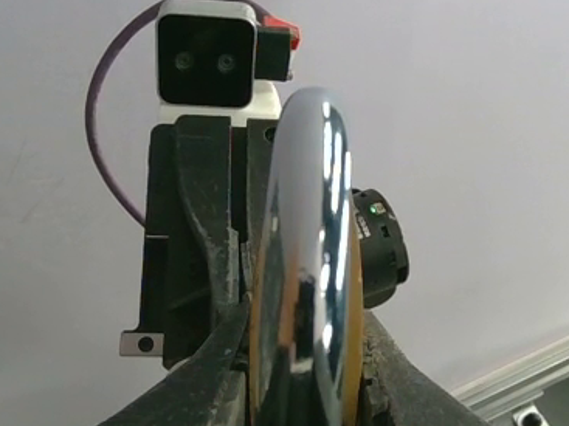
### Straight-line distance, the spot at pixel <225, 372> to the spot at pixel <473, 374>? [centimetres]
85.5 centimetres

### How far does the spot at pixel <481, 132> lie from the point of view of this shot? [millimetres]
792 millimetres

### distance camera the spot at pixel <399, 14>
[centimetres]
73.7 centimetres

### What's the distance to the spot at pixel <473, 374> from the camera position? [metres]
0.888 metres

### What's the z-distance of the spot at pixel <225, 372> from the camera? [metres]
0.099 metres

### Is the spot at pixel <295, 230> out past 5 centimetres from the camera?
yep

